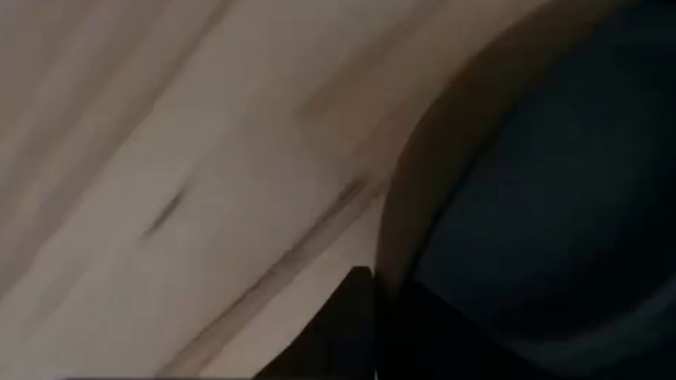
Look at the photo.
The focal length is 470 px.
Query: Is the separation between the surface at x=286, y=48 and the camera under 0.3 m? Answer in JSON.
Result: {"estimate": true}
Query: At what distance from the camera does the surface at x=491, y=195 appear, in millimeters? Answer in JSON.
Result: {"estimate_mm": 143}
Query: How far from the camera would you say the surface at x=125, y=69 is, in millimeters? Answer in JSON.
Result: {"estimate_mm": 131}
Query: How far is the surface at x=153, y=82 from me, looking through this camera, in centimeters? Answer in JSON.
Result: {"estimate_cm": 13.4}
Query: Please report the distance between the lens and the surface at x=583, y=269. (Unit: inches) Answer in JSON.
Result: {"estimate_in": 6.3}
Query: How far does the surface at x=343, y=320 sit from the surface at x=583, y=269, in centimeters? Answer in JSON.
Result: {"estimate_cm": 11.9}
